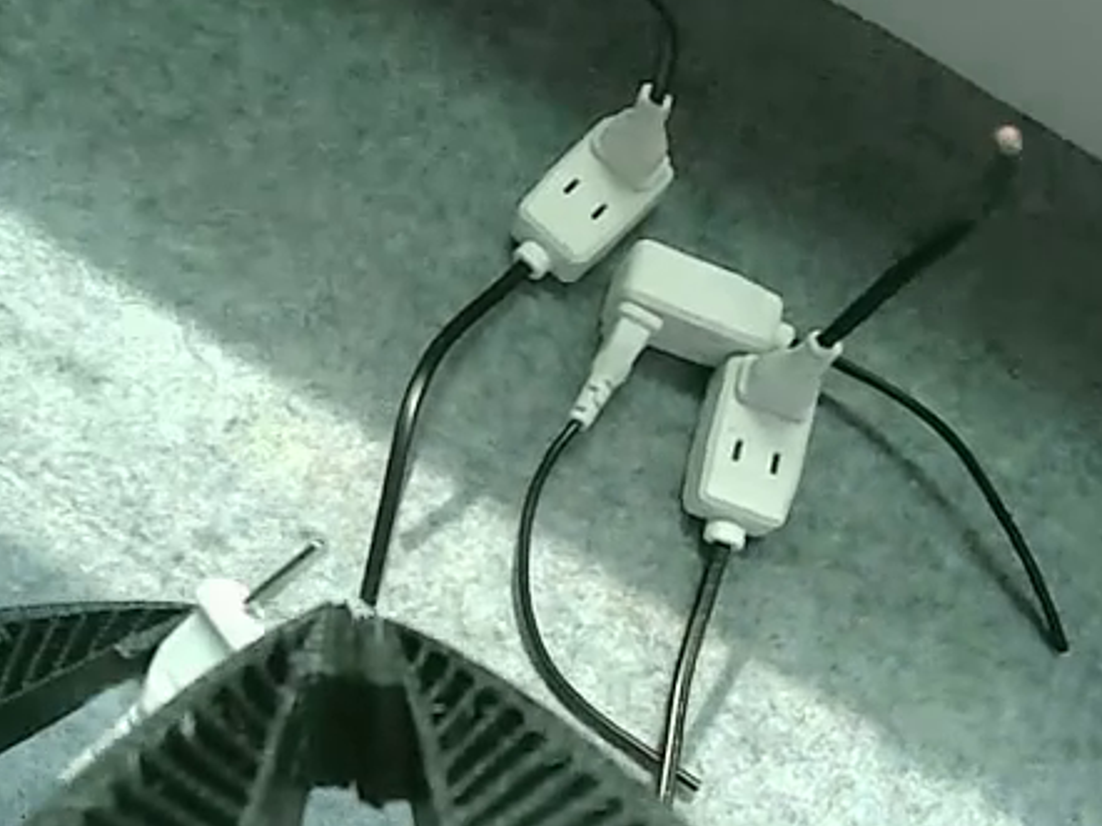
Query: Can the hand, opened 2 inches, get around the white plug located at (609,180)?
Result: yes
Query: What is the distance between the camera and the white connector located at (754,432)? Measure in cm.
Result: The white connector located at (754,432) sits about 33.3 centimetres away.
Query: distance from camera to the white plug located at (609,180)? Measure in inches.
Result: That's 13.8 inches.
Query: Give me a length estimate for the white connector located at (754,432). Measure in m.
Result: Best guess, 0.058 metres.
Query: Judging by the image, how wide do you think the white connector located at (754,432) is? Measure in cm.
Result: Somewhere near 3.2 centimetres.
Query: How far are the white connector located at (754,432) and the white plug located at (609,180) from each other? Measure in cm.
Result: Close to 9.0 centimetres.
